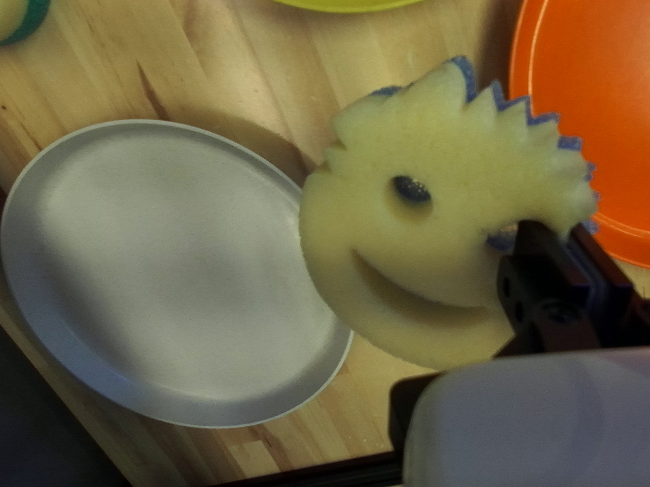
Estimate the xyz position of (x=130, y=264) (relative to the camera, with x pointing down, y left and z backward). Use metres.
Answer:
(0.016, 0.143, -0.365)

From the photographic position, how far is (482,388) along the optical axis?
0.234 ft

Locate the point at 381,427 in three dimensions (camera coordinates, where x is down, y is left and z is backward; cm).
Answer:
(15.8, -4.9, -40.8)

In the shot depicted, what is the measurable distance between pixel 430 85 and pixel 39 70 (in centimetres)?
28.2

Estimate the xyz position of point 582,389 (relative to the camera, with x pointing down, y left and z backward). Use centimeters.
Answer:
(2.2, -3.9, -6.9)

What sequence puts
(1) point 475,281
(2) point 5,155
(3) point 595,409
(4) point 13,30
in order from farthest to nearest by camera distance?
(2) point 5,155, (4) point 13,30, (1) point 475,281, (3) point 595,409

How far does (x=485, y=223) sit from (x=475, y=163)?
0.020m

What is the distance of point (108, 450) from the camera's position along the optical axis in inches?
18.29

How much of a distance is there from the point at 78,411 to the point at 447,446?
0.466 meters

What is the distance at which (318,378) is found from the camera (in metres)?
0.372

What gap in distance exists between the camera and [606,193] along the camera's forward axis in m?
0.289

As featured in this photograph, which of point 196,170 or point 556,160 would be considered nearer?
point 556,160

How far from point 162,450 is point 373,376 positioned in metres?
0.221

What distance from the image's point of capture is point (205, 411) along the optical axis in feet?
1.338

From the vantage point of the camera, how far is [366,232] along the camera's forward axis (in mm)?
157

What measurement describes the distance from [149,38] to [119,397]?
277mm

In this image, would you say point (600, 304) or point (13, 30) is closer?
point (600, 304)

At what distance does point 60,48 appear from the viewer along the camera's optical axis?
0.304m

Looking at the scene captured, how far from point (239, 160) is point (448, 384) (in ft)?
0.864

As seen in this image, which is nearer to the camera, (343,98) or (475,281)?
(475,281)

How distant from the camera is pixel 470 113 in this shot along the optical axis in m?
0.129

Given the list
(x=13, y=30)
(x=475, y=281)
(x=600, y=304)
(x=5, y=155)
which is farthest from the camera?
(x=5, y=155)

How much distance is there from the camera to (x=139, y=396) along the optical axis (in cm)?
40.6
